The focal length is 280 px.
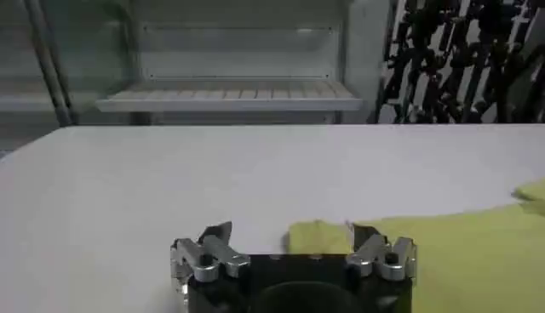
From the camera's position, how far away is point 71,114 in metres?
0.836

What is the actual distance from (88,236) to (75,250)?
0.73 inches

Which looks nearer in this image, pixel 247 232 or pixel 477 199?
pixel 247 232

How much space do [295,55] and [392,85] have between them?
17.38 inches

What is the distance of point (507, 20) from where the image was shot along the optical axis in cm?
99.0

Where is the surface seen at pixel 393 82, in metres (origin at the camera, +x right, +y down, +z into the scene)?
(0.510, -0.327, 1.183)

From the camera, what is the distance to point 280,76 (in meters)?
1.265

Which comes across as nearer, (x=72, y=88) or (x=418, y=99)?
(x=72, y=88)

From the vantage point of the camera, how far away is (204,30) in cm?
118.2

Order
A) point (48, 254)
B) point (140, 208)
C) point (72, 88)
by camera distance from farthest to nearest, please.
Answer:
point (72, 88) > point (140, 208) > point (48, 254)

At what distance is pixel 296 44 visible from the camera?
1.221 metres

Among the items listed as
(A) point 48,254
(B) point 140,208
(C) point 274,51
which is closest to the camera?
(A) point 48,254

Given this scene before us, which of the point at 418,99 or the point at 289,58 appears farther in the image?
the point at 289,58

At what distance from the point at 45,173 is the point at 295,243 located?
0.344 meters

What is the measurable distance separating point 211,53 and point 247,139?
0.892 meters

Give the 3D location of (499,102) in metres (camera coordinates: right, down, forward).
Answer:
(0.961, -0.246, 1.183)

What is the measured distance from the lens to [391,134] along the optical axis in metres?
0.504

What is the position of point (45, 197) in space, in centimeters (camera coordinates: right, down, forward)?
(-25.7, 4.2, 31.5)

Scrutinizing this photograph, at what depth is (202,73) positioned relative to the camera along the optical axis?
125.4 centimetres

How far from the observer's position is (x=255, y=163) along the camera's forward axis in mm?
396

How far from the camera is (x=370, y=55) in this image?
872 mm

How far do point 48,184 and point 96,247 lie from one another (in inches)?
6.24

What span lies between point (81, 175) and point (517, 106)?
1.598 metres
